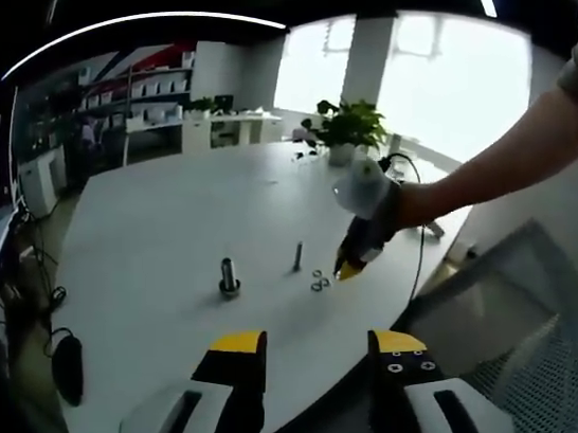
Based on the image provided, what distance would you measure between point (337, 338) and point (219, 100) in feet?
13.04

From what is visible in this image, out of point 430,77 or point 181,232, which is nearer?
point 181,232

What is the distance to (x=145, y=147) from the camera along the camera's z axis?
4120mm

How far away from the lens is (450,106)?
178.4 centimetres

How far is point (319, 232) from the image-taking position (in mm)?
524

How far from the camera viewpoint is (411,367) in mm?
63

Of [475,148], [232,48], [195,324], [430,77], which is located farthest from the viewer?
[232,48]

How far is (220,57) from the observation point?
13.595ft

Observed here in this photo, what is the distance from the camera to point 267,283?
371 mm

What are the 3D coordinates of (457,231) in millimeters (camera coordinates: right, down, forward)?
(590, 42, 625)

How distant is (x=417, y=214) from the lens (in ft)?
0.86

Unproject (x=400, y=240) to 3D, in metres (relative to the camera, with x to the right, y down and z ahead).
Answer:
(0.290, 0.061, 0.530)

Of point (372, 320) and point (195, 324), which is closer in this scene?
point (195, 324)

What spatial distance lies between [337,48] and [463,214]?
330.7 centimetres

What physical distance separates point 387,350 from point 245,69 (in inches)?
231.75

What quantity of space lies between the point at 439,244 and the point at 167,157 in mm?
1224

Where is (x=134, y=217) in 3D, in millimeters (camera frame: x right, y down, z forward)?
(-420, -6, 504)

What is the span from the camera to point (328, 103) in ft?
3.11

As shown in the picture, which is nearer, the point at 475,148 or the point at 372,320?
the point at 372,320

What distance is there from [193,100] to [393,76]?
4183 mm

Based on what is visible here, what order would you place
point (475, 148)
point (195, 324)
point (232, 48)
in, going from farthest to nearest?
point (232, 48) > point (475, 148) > point (195, 324)

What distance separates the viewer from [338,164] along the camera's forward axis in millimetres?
1076

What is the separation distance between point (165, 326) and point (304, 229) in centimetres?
37.1
